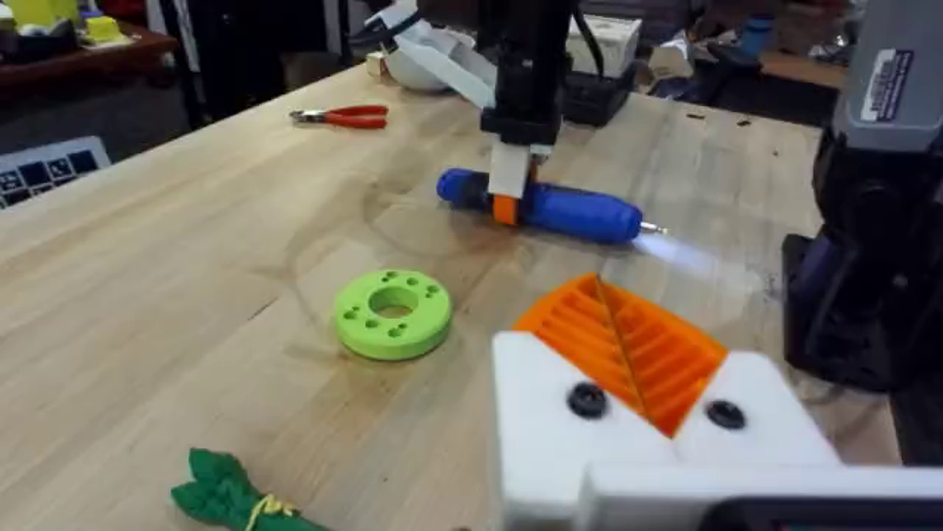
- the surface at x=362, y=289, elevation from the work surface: 0.021 m
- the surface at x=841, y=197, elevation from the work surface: 0.117 m
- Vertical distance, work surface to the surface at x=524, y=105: 0.132 m
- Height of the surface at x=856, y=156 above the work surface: 0.147 m
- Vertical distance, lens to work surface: 0.286 m
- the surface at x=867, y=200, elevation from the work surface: 0.122 m
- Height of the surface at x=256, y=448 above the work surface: 0.000 m
